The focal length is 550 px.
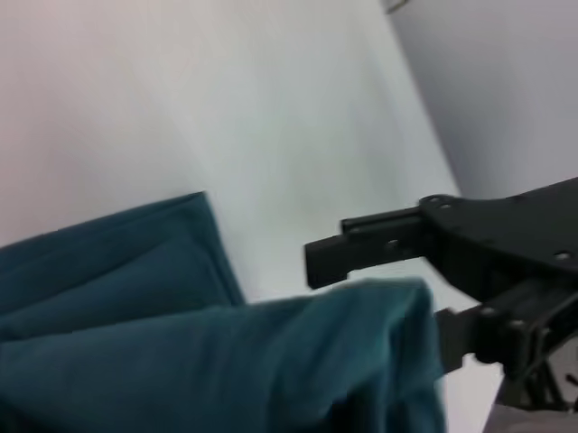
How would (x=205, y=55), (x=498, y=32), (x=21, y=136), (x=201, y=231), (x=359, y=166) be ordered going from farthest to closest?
(x=498, y=32)
(x=359, y=166)
(x=205, y=55)
(x=201, y=231)
(x=21, y=136)

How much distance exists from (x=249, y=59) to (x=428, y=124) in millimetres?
279

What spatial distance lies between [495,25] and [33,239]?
51.6 cm

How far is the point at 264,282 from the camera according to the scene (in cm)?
32.3

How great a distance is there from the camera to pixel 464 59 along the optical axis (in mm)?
599

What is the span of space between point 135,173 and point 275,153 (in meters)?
0.118

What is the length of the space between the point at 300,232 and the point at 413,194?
186 mm

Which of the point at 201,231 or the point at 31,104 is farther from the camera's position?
the point at 201,231

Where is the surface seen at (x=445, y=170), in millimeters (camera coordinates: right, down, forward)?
(174, -53, 591)

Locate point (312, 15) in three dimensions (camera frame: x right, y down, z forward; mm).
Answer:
(24, -171, 463)

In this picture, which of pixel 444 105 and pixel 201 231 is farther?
pixel 444 105

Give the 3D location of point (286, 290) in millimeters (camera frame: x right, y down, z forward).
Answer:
(2, 43, 337)

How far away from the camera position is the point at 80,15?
27.9 centimetres

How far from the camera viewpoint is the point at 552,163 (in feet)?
1.935

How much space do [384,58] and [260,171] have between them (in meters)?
0.266

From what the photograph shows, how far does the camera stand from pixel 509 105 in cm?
59.1

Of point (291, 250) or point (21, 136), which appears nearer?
point (21, 136)

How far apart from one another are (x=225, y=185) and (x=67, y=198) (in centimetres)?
10.1

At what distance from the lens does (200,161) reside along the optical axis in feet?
1.030

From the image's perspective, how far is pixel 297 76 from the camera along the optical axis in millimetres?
420

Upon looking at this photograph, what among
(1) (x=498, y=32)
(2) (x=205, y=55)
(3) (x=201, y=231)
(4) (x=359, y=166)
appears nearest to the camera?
(3) (x=201, y=231)

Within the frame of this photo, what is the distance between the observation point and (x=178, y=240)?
269 millimetres

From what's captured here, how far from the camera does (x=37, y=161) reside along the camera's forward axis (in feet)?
0.782
